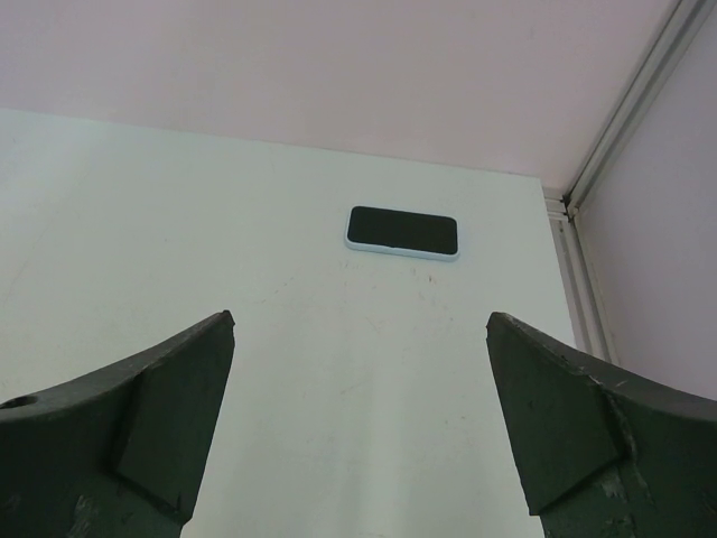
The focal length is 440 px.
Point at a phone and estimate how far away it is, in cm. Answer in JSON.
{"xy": [374, 229], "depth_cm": 57.8}
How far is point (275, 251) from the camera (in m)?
0.554
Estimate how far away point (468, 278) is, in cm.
54.8
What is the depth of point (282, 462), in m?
0.399
